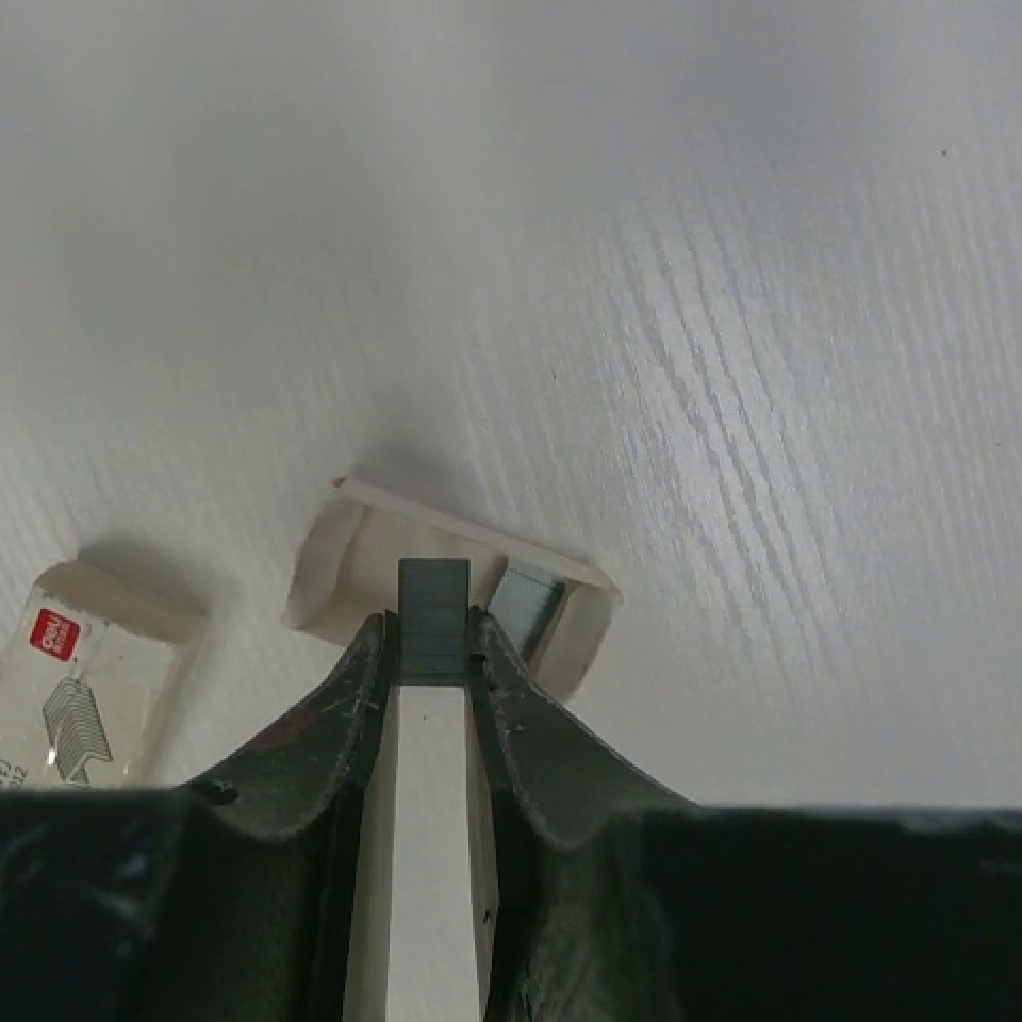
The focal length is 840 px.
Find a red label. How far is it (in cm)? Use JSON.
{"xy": [58, 633], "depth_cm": 15.6}
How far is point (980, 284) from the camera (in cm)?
14.9
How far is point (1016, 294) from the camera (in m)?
0.15
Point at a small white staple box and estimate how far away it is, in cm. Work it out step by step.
Position in the image: (96, 661)
Edges: (1, 663), (163, 729)
Apparent size = √((163 - 1)² + (729 - 663)²) = 175 px
Physical size ≈ 3.3 cm
Distance from the camera = focal length · physical size / apparent size = 840 · 3.3 / 175 = 15.8 cm
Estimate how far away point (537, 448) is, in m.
0.16
